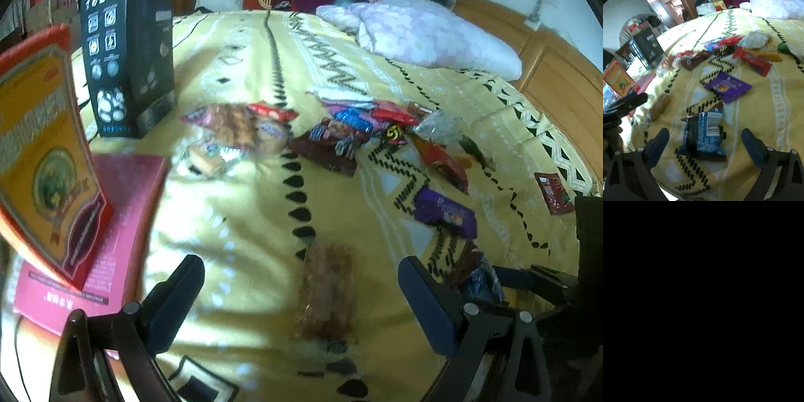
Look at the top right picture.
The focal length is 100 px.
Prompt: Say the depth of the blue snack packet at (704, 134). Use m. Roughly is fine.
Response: 0.10 m

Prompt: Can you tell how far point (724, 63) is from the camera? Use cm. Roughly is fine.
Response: 20 cm

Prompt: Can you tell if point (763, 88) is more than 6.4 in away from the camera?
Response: no

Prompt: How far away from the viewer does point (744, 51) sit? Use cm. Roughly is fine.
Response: 16 cm

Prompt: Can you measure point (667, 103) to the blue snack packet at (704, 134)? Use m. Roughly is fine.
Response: 0.13 m

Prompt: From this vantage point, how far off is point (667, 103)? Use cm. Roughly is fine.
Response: 20 cm

